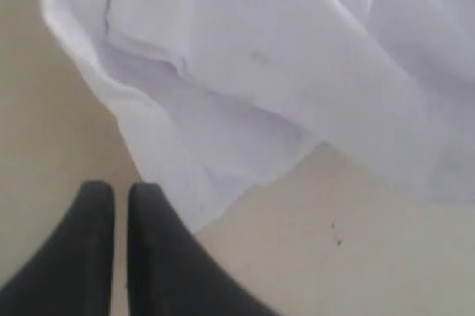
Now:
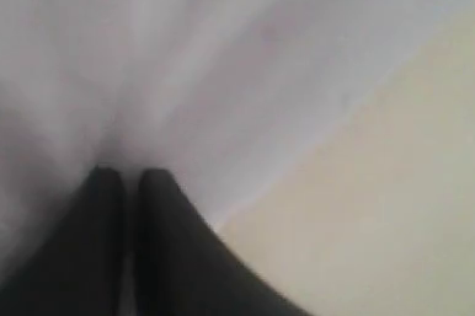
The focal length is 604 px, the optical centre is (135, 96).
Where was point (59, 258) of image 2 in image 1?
on the gripper
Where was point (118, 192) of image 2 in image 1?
on the gripper
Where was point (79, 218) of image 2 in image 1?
on the gripper
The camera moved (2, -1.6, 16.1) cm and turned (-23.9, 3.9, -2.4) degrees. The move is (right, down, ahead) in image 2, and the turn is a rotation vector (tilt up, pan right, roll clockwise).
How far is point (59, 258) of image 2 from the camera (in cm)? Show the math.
In image 1: it moves with the camera, so can't triangulate
Estimated depth ≈ 8.5 cm
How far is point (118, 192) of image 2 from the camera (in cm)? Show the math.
In image 1: it moves with the camera, so can't triangulate
Estimated depth ≈ 11.7 cm
